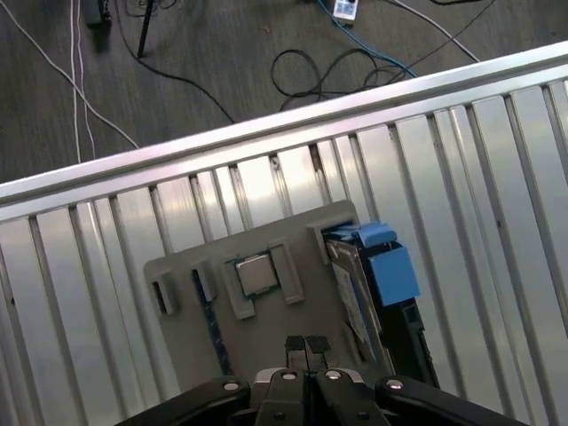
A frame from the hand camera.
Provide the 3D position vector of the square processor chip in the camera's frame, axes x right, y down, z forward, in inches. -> [-0.9, 2.1, 12.6]
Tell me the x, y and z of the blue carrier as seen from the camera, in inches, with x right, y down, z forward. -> [2.2, 1.1, 7.1]
